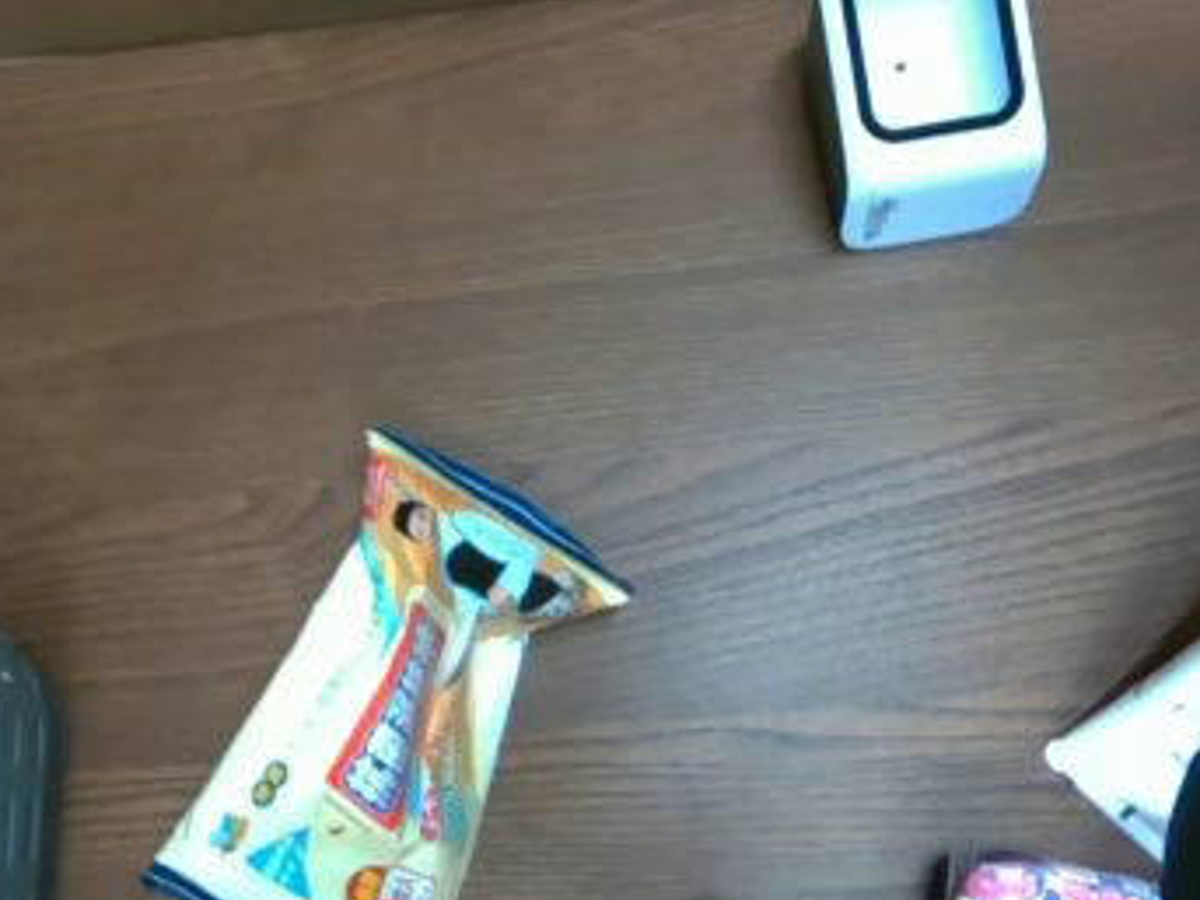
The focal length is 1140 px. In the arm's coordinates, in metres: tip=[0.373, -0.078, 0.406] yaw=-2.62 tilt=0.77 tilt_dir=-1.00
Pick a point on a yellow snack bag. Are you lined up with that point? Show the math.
Yellow snack bag: pixel (316, 849)
Going straight down, the gripper lands at: (592, 788)
Offset right in the image ≈ -0.112 m
Offset up in the image ≈ -0.024 m
Image right, in the arm's axes = (cos(yaw), sin(yaw)) = (cos(-2.62), sin(-2.62)) = (-0.867, -0.498)
Image up, in the arm's axes = (-sin(yaw), cos(yaw)) = (0.498, -0.867)
Move = offset right × image right + offset up × image up = -0.112 × (-0.867, -0.498) + (-0.024) × (0.498, -0.867) = (0.085, 0.077) m
Target = tip + move = (0.373, -0.078) + (0.085, 0.077) = (0.458, -0.001) m
Length of the move = √(0.085² + 0.077²) = 0.115 m
Lined up (within 0.02 m)? 0.115 ≥ 0.02, so no
